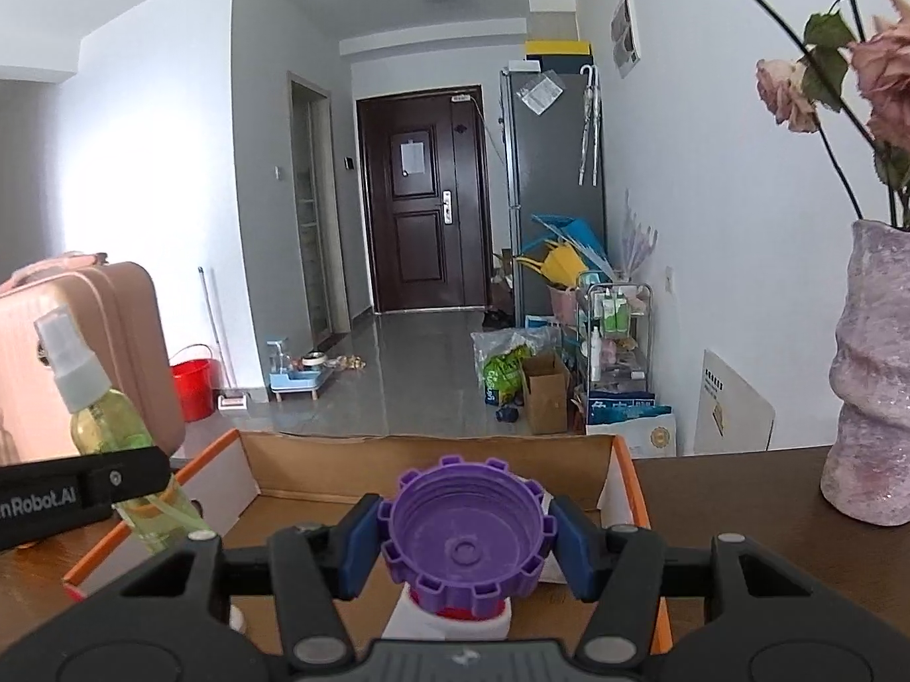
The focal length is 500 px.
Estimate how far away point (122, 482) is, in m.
0.13
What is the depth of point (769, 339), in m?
0.89
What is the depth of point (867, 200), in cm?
50.0
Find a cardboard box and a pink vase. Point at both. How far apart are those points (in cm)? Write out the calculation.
Cardboard box: pixel (545, 378), depth ~ 205.7 cm
Pink vase: pixel (891, 432), depth ~ 27.2 cm
Difference across the image ~ 7.8 cm
Depth difference = 205.7 - 27.2 = 178.5 cm
Straight-line distance = sqrt(difference across the image**2 + depth difference**2) = sqrt(7.8**2 + 178.5**2) = 178.7 cm
